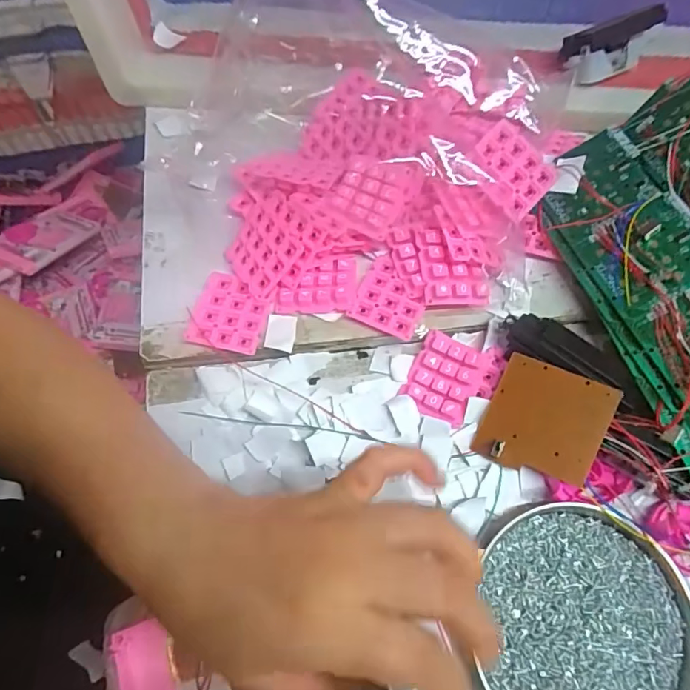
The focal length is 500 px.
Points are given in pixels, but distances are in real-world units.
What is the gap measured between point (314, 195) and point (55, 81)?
96.6 cm

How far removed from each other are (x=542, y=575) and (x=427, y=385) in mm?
144

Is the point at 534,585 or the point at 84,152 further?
the point at 84,152

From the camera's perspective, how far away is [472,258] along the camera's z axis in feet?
1.180

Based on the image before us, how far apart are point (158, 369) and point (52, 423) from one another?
12.0cm

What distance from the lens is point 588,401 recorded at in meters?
0.321

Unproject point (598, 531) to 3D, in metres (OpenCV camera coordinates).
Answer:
(0.163, 0.121, 0.308)

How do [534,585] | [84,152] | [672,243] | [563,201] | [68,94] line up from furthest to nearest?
[84,152] → [68,94] → [563,201] → [672,243] → [534,585]

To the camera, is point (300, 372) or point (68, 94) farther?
point (68, 94)

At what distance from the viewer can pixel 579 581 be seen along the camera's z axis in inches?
11.78

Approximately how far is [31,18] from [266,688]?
1.174 metres

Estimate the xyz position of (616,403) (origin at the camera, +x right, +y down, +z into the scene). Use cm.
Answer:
(17.5, 3.9, 31.4)

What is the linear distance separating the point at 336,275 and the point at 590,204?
7.87 inches

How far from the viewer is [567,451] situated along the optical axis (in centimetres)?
31.6

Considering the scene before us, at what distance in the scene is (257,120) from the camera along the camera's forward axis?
45.3 cm

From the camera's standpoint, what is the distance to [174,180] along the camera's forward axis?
406 millimetres

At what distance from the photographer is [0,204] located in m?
1.121

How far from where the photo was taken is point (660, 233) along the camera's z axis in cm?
35.0

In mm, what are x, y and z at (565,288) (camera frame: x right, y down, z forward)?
(172, -43, 390)

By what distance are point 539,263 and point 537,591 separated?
0.793 ft

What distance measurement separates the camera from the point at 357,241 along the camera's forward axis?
0.383 m

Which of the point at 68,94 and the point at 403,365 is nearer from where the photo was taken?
the point at 403,365

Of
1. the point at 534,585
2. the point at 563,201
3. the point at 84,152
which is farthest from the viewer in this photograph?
the point at 84,152
